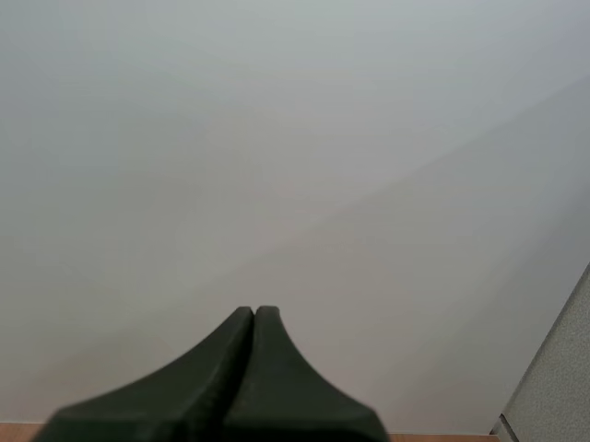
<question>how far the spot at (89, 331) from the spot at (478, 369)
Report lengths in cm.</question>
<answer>Roughly 54.3 cm in a straight line.</answer>
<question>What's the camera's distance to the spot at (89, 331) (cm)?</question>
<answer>Its depth is about 45.2 cm.</answer>
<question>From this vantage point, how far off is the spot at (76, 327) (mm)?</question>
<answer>447 mm from the camera.</answer>
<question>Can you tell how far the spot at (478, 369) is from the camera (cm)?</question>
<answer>Close to 52.3 cm.</answer>
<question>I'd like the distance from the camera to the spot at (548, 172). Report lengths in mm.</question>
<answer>The spot at (548, 172) sits about 377 mm away.</answer>
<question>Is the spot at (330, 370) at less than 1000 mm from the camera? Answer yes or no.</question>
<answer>yes</answer>
